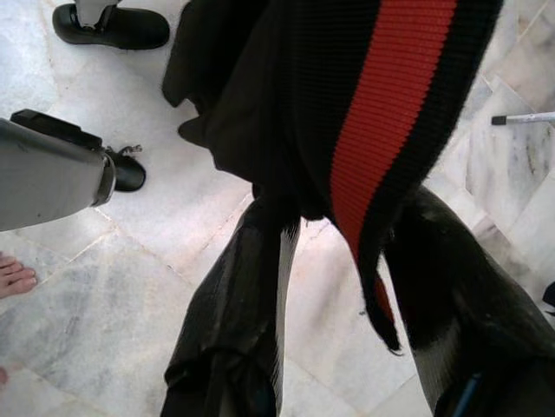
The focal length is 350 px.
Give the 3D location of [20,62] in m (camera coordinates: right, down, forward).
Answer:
(-0.446, -0.245, 0.604)

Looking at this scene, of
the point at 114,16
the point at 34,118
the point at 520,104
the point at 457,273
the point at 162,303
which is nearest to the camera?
the point at 457,273

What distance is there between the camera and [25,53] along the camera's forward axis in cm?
60.5

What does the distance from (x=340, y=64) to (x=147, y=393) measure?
2.799ft

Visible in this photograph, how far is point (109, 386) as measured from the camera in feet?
2.345

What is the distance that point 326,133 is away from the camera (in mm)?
64

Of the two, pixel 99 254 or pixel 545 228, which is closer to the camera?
pixel 99 254

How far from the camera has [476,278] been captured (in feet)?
0.198

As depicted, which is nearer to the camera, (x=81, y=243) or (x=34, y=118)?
(x=34, y=118)

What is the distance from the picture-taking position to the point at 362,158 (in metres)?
0.059

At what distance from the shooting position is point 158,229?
2.304 feet

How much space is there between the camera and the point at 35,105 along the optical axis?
2.019 feet

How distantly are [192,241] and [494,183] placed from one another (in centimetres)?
81.5

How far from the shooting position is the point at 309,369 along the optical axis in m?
0.858

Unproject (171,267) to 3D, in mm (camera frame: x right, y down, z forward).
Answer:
(-218, 130, 720)

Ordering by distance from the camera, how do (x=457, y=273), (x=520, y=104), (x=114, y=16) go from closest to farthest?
(x=457, y=273) → (x=114, y=16) → (x=520, y=104)

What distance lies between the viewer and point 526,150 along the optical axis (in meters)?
0.971

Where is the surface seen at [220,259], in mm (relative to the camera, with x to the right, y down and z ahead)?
(-12, 11, 72)

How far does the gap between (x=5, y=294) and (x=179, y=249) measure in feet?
1.012

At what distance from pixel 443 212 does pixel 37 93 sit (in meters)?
0.737

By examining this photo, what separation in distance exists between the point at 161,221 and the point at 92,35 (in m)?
0.354

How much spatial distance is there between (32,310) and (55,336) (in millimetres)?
67

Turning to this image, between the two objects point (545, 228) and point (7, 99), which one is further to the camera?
point (545, 228)
